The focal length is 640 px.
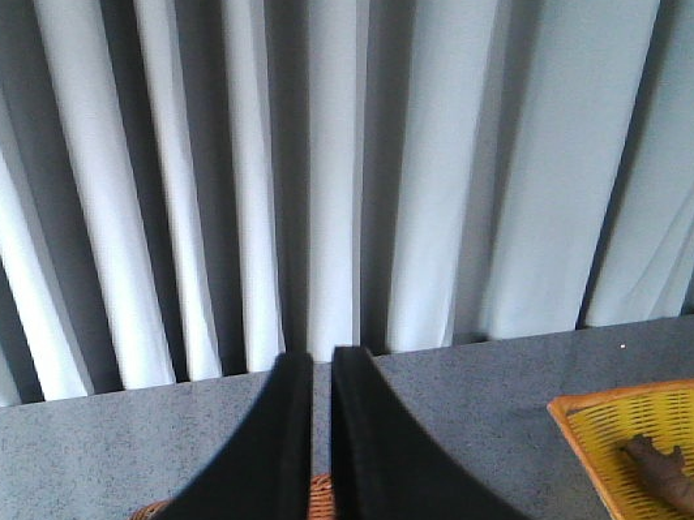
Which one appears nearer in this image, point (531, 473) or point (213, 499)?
point (213, 499)

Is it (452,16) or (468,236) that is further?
(468,236)

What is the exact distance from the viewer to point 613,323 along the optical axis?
862 mm

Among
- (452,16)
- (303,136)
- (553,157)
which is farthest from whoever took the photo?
(553,157)

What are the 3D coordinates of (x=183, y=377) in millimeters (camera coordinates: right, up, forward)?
(-200, -143, 789)

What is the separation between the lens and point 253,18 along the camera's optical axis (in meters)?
0.56

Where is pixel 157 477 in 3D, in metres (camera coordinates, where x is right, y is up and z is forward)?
(-0.195, -0.223, 0.670)

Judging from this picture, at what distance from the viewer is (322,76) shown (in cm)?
60.0

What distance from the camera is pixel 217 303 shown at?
740mm

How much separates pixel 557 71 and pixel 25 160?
53.4cm

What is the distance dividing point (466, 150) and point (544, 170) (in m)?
0.11

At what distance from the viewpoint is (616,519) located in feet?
1.90

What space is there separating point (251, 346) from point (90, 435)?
199mm

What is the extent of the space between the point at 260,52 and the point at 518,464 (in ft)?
1.62

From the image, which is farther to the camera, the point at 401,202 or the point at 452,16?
the point at 401,202

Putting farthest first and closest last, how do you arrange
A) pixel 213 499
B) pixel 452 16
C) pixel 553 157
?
pixel 553 157 > pixel 452 16 > pixel 213 499

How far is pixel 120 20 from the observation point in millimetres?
566

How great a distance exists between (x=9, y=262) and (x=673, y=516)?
2.245 feet

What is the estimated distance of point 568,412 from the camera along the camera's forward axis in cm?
66.7

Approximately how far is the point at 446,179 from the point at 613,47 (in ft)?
0.68

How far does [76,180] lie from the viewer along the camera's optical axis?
2.065ft

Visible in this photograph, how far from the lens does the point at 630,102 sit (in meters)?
0.67

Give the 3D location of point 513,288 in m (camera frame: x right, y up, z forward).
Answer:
(0.209, -0.036, 0.814)
